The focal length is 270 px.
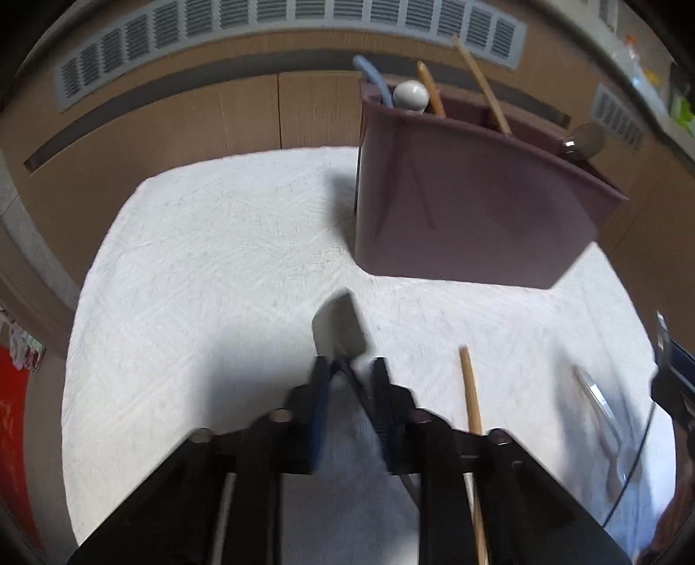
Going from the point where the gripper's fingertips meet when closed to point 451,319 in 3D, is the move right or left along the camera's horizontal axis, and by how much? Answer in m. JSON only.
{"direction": "right", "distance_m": 0.062}

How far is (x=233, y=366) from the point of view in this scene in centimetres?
12.6

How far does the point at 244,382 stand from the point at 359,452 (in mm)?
65

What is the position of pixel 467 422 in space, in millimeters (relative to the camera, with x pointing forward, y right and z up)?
(116, 61, -66)

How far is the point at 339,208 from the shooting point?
203 millimetres

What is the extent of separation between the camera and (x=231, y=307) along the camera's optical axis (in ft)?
0.48

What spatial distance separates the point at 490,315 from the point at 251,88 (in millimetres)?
307

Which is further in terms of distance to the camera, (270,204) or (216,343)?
(270,204)

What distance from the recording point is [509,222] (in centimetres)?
12.7

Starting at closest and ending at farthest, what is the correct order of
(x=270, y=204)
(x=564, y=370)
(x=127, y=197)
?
(x=564, y=370) → (x=270, y=204) → (x=127, y=197)

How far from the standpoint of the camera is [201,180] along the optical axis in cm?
22.5

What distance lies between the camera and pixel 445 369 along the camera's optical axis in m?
0.13

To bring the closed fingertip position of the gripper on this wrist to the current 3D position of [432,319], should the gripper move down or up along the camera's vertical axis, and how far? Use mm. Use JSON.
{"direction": "up", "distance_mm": 20}

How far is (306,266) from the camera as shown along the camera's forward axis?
0.17 m

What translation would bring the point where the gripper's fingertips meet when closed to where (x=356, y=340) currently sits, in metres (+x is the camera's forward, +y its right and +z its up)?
(-0.010, 0.004, 0.013)

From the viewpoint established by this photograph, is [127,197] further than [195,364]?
Yes

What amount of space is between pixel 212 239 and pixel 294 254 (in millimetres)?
66

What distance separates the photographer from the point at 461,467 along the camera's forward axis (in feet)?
0.18

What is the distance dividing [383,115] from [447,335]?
0.12 m

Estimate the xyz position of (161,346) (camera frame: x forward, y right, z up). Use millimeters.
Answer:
(126, -109, -31)

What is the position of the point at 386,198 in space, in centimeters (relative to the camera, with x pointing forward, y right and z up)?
(12.2, 1.8, 4.6)

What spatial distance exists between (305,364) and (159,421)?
0.09 m

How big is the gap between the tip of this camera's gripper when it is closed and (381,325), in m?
0.03

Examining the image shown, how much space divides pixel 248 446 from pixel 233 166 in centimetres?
26.9

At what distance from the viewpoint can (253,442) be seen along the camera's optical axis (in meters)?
0.07

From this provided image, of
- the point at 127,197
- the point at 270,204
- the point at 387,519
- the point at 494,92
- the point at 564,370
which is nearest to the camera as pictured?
the point at 387,519

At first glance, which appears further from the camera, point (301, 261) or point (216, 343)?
point (301, 261)
